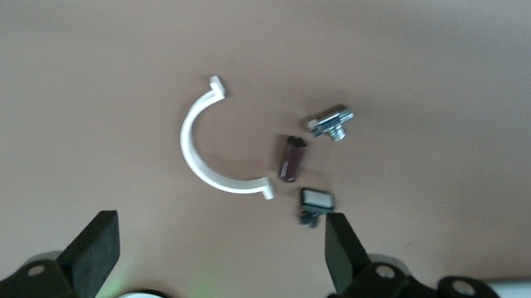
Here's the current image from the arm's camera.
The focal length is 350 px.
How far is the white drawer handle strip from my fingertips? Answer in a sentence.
It measures 36.0 cm.

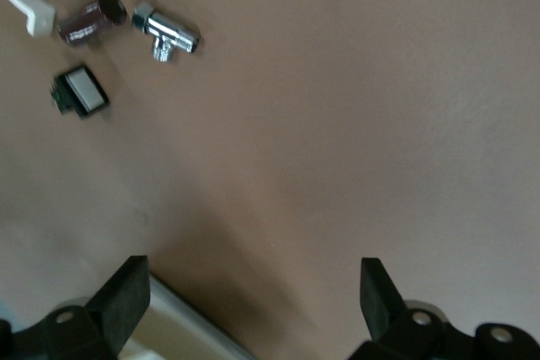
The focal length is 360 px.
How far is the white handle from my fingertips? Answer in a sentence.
It measures 33.8 cm.

